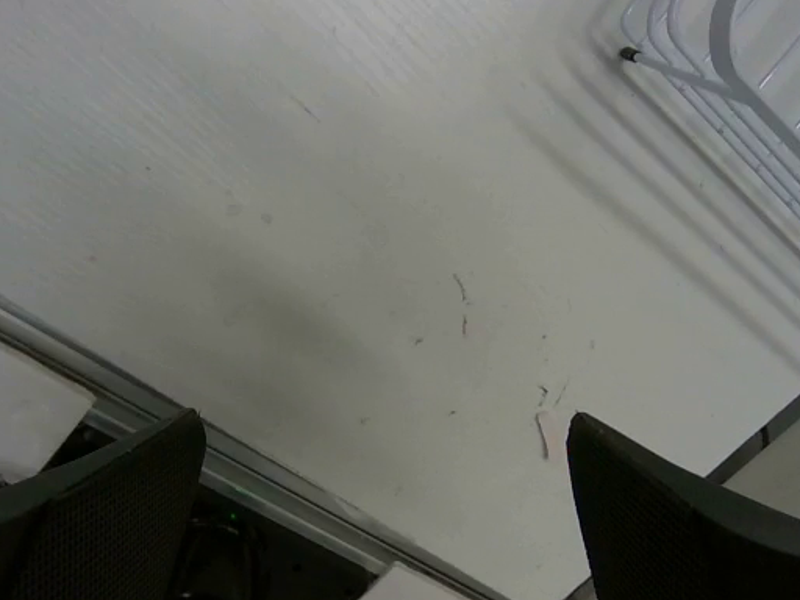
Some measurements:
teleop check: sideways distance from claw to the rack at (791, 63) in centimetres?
Right 19.1 centimeters.
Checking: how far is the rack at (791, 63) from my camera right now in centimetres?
29.7 centimeters.
